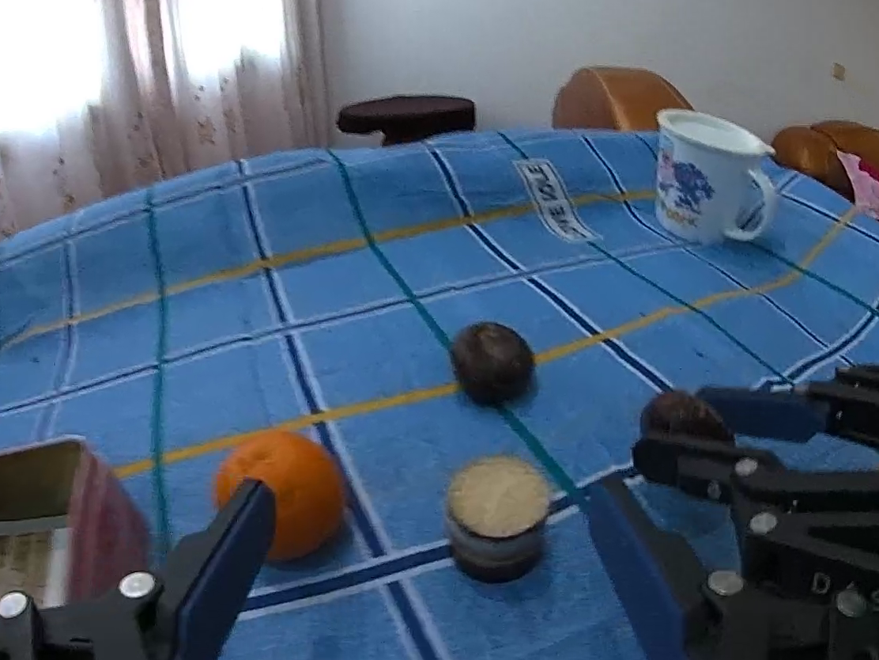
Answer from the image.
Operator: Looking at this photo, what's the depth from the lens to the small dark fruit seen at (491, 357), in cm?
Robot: About 21.2 cm from the camera.
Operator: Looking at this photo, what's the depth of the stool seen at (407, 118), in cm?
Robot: About 179.4 cm from the camera.
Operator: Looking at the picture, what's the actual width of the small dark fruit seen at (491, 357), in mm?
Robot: 36 mm wide.
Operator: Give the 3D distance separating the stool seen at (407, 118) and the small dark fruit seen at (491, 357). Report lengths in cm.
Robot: approx 186.0 cm
